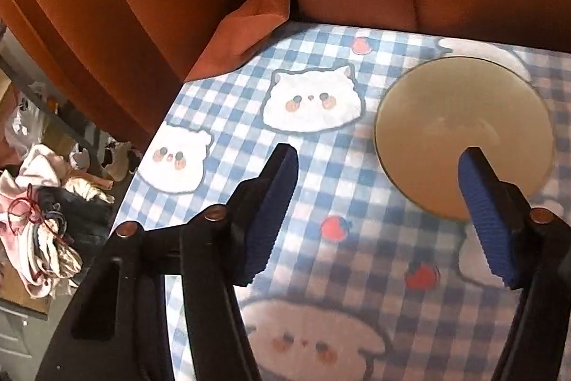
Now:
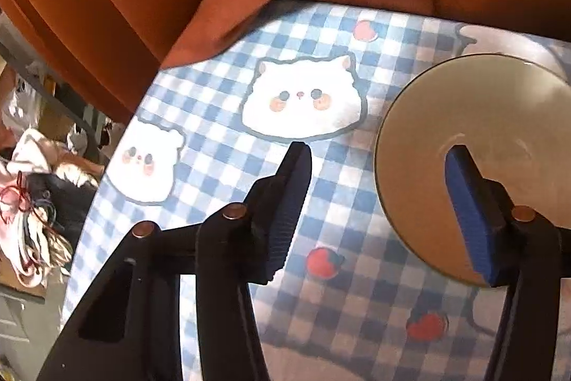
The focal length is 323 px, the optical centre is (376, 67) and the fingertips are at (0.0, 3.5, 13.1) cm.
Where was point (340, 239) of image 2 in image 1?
[348, 208]
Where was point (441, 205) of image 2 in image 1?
[430, 170]
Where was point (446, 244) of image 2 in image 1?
[436, 197]
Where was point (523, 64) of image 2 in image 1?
[492, 65]
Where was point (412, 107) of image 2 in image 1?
[400, 98]
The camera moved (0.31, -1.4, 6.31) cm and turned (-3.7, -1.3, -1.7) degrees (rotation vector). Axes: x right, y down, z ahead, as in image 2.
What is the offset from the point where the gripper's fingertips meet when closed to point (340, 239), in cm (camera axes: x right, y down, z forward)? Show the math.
Same point in image 1: (348, 208)
Lens distortion: too large to triangulate
Depth by eye ≈ 18.9 cm
Right of the camera ≈ -2.3 cm
Down from the camera ≈ 11.3 cm
Offset = (right, down, depth) - fingertips = (-2.3, 11.3, 18.9) - (0.0, 3.5, 13.1) = (-2.3, 7.8, 5.8) cm
Between the fingers? no
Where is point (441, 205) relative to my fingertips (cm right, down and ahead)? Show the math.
Same point in image 1: (430, 170)
Lens distortion: too large to triangulate
Depth by eye ≈ 15.8 cm
Right of the camera ≈ 3.5 cm
Down from the camera ≈ 7.3 cm
Offset = (right, down, depth) - fingertips = (3.5, 7.3, 15.8) - (0.0, 3.5, 13.1) = (3.5, 3.8, 2.7) cm
Between the fingers? no
